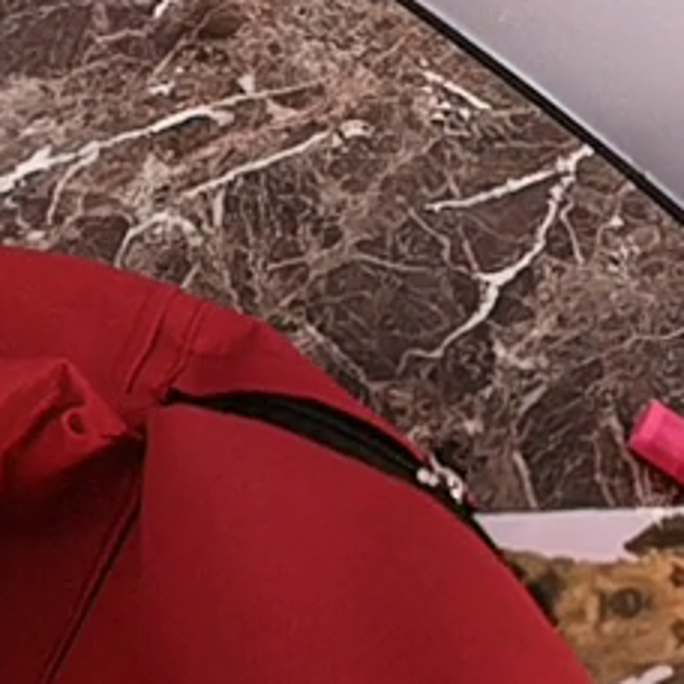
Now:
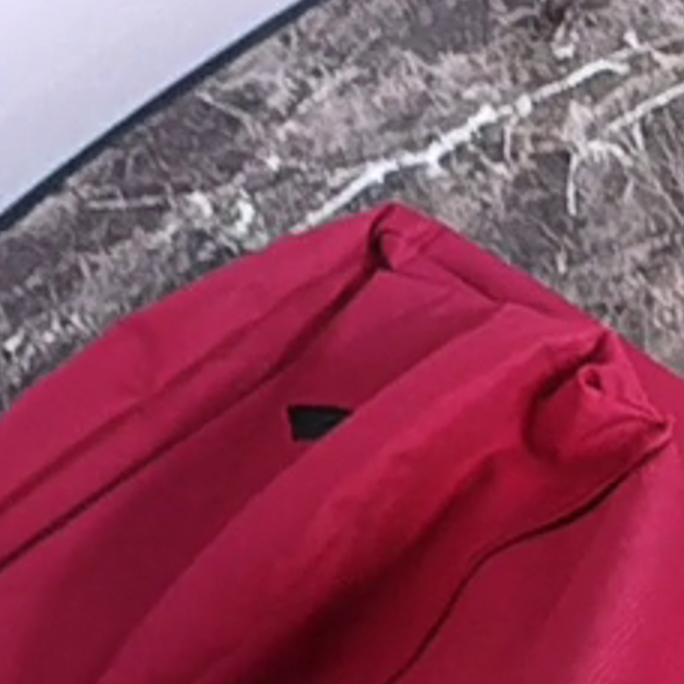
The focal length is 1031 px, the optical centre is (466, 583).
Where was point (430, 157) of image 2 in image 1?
out of view
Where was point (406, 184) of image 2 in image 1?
out of view
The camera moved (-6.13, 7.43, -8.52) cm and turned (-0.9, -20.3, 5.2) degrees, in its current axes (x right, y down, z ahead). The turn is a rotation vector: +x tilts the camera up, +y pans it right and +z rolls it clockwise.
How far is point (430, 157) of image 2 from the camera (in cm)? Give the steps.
Same point in image 1: out of view, so can't triangulate
Estimated depth ≈ 49.2 cm
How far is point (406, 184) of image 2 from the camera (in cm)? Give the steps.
Same point in image 1: out of view, so can't triangulate
Estimated depth ≈ 48.5 cm
